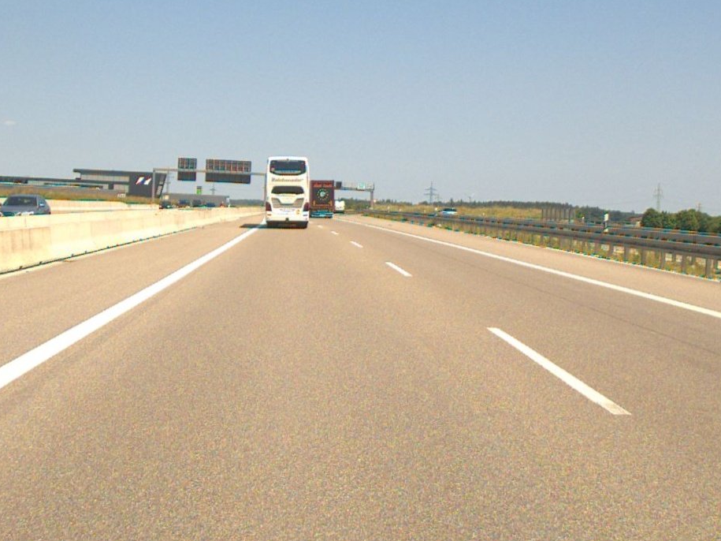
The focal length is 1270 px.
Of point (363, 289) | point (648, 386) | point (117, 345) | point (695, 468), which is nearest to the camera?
point (695, 468)

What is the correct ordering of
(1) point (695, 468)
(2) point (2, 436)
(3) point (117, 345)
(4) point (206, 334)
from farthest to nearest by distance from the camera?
1. (4) point (206, 334)
2. (3) point (117, 345)
3. (2) point (2, 436)
4. (1) point (695, 468)

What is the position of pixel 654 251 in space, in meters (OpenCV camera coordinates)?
(9.15, -0.57, 39.94)

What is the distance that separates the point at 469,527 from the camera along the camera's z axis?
6.07 metres

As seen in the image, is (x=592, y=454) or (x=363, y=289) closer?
(x=592, y=454)

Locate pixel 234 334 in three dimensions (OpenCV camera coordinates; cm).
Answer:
(-144, 70, 1454)

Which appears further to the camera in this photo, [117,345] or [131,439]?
[117,345]

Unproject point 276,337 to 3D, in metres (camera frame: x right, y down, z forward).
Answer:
(-0.94, 0.72, 14.29)

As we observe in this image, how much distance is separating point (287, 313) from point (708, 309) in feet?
21.9

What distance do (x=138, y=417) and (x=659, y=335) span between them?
8.25 m

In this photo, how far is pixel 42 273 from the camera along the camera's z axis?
2537 centimetres

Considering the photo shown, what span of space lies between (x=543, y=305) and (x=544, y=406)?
999cm

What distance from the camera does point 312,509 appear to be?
643cm

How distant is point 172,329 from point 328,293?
6.79m

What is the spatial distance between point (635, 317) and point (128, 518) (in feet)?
42.6

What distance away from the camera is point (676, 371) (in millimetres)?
12101

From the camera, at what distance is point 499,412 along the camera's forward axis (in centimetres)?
947

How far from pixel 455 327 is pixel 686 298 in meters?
7.37

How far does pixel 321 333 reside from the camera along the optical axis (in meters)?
14.9

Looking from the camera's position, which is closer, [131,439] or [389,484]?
[389,484]

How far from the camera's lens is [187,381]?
10738 mm

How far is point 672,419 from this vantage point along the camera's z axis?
9.30m

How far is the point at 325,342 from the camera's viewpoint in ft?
45.7
